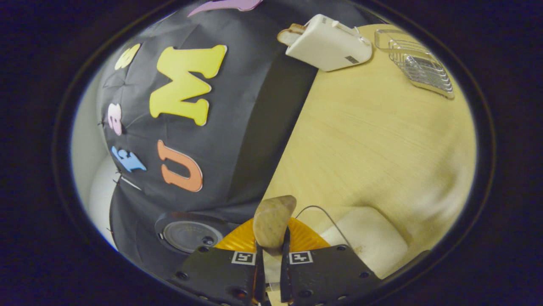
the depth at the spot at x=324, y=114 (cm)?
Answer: 35.6
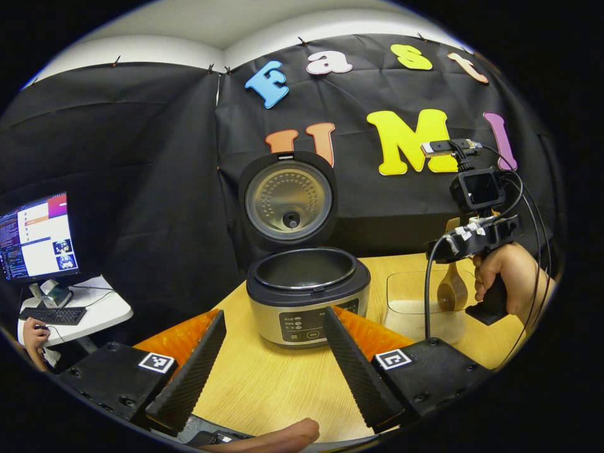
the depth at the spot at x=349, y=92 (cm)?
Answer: 64.3
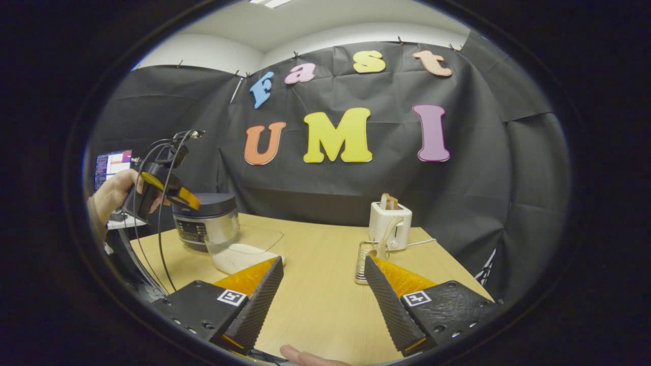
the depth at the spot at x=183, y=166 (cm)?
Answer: 94.5
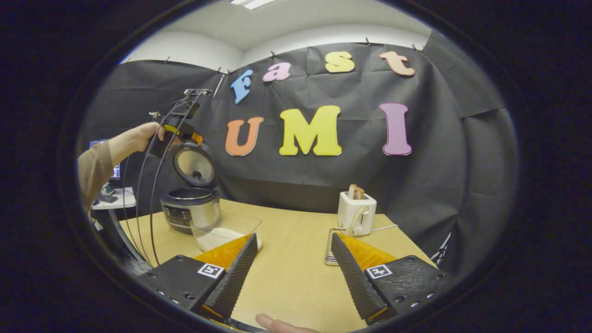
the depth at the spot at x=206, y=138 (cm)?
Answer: 101.5
